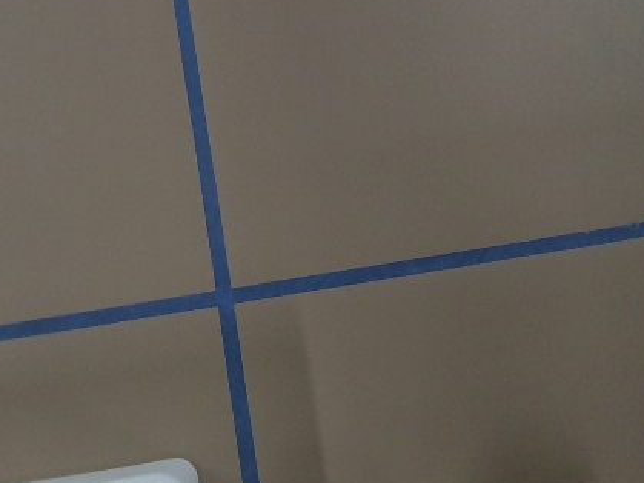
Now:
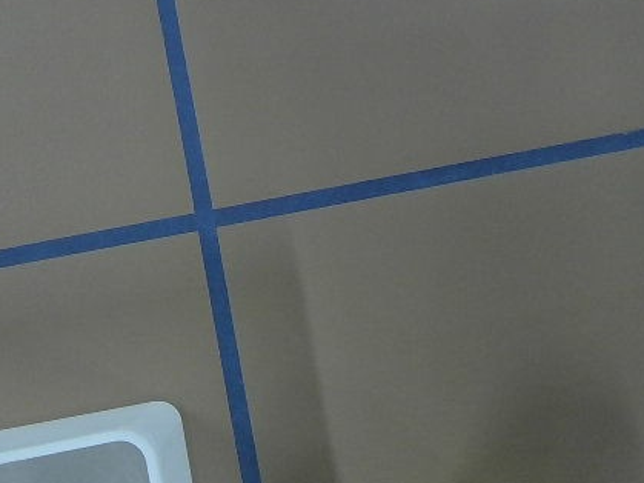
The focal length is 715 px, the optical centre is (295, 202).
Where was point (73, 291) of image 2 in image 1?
[104, 357]
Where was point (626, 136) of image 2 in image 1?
[586, 235]
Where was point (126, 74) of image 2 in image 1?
[160, 167]
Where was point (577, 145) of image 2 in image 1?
[545, 241]
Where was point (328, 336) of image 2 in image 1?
[329, 403]
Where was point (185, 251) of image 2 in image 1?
[205, 324]
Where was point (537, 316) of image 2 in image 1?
[511, 389]
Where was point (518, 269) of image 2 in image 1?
[495, 348]
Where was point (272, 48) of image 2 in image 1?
[287, 150]
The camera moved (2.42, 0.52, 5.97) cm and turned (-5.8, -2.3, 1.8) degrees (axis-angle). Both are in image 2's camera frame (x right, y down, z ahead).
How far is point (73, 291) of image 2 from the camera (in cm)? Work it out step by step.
Match in image 1: (104, 357)
Lens distortion: small
Without the rotation = (104, 357) rotated by (5.8, 2.3, -1.8) degrees = (141, 287)
Shift in x = 141 - 73 = 68 px
Pixels from centre = 141 - 295 = -154 px
Depth = (focal length * move right - pixels from centre * move ahead) / shift = (715 * 2.42 - (-154) * 5.97) / 68 = (1730.3 - (-919.38)) / 68 = 2649.68 / 68 = 39.0 cm
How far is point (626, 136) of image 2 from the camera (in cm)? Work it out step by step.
Match in image 1: (586, 235)
Lens distortion: small
Without the rotation = (586, 235) rotated by (5.8, 2.3, -1.8) degrees = (620, 153)
Shift in y = 153 - 136 = 17 px
Pixels from centre = 153 - 202 = -49 px
Depth = (focal length * move down - pixels from centre * move ahead) / shift = (715 * 0.52 - (-49) * 5.97) / 17 = (371.8 - (-292.53)) / 17 = 664.33 / 17 = 39.1 cm
